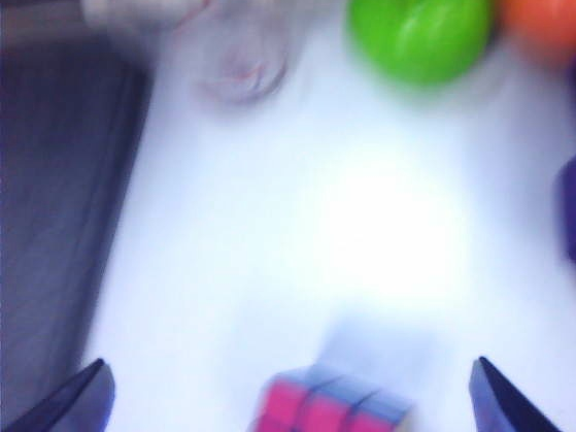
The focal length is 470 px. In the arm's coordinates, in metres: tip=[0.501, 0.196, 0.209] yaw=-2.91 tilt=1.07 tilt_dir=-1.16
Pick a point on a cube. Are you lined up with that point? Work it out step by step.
Cube: at (336, 406)
Going straight down, the gripper lands at: (423, 410)
Error right in the image: about -0.028 m
Error up in the image: about -0.001 m
Image right, in the arm's axes = (cos(yaw), sin(yaw)) = (cos(-2.91), sin(-2.91)) = (-0.973, -0.230)
Image up, in the arm's axes = (-sin(yaw), cos(yaw)) = (0.230, -0.973)
Move = error right * image right + error up * image up = -0.028 * (-0.973, -0.230) + (-0.001) * (0.230, -0.973) = (0.027, 0.007) m
Target = tip + move = (0.501, 0.196) + (0.027, 0.007) = (0.528, 0.203) m
Length of the move = sqrt(0.027^2 + 0.007^2) = 0.028 m
Lined up (within 0.02 m)? 0.028 >= 0.02, so no
